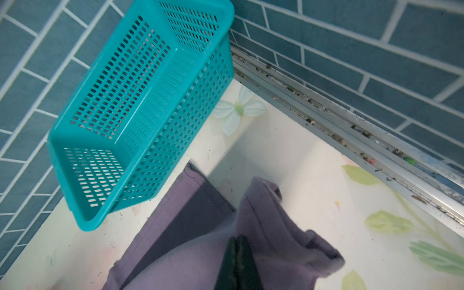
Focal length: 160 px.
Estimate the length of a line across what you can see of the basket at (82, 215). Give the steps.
Physical size ~ 24.3 cm
Edges: (89, 71), (192, 139)
Size in pixels = sqrt((192 - 89)**2 + (139 - 71)**2) = 123 px
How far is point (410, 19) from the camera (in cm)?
12.4
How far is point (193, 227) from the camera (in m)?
0.274
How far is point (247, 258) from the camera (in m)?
0.075
